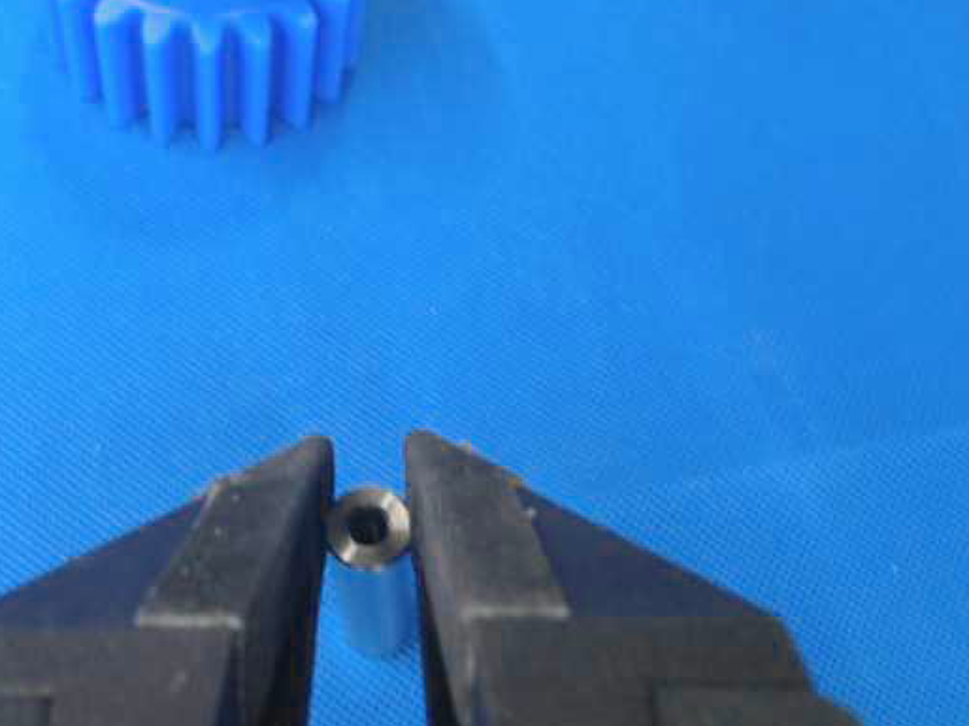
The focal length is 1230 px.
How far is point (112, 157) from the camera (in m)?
0.244
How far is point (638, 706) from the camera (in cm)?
7.7
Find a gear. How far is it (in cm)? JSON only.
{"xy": [212, 42], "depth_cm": 22.2}
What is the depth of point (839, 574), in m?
0.219
